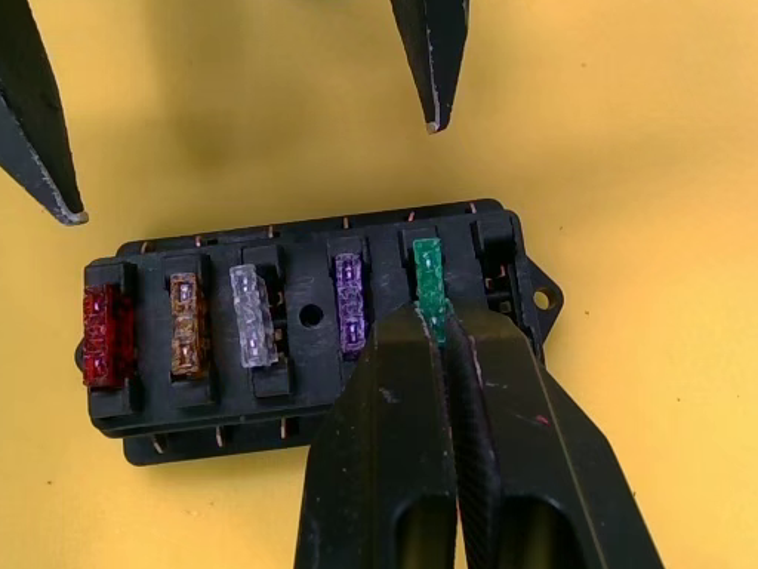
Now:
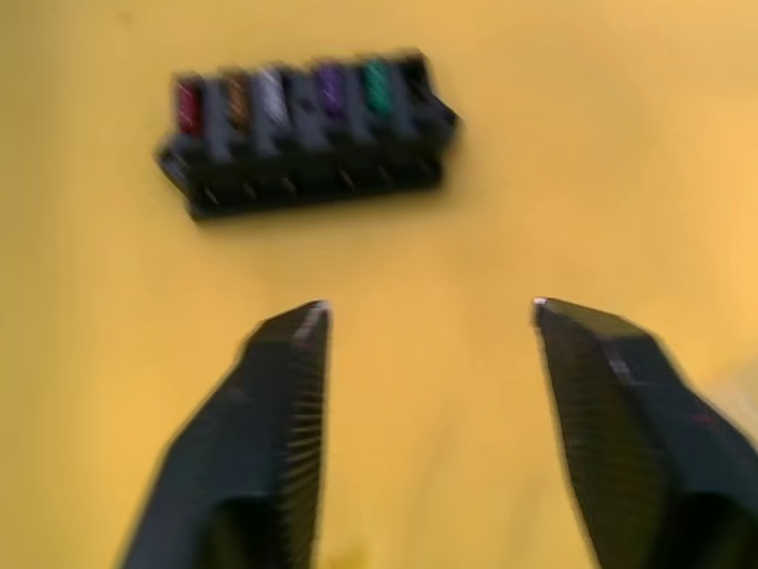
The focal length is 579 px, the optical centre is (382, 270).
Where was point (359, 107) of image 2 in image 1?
[394, 320]
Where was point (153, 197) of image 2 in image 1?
[78, 405]
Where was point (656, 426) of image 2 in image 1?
on the gripper
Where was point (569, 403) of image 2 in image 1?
on the gripper
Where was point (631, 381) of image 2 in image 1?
on the gripper
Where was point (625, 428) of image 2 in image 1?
on the gripper
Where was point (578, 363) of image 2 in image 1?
on the gripper
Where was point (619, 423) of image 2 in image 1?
on the gripper
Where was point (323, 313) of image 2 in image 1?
on the gripper
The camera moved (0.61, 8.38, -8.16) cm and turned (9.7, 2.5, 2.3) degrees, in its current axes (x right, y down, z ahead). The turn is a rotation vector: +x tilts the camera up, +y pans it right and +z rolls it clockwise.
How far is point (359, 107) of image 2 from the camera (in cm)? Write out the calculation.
Match in image 1: (394, 320)
Lens distortion: small
Without the rotation = (394, 320) rotated by (-9.7, -2.5, -2.3) degrees = (373, 421)
Shift in y = 421 - 107 = 314 px
Pixels from centre = 421 - 270 = 151 px
Depth = (focal length * move down - pixels from centre * move ahead) / shift = (579 * 8.38 - 151 * (-8.16)) / 314 = (4852.02 - (-1232.16)) / 314 = 6084.18 / 314 = 19.4 cm
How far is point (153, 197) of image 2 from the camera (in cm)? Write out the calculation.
Match in image 1: (78, 405)
Lens distortion: small
Without the rotation = (78, 405) rotated by (-9.7, -2.5, -2.3) degrees = (34, 533)
Shift in y = 533 - 197 = 336 px
Pixels from centre = 533 - 270 = 263 px
Depth = (focal length * move down - pixels from centre * move ahead) / shift = (579 * 8.38 - 263 * (-8.16)) / 336 = (4852.02 - (-2146.08)) / 336 = 6998.1 / 336 = 20.8 cm
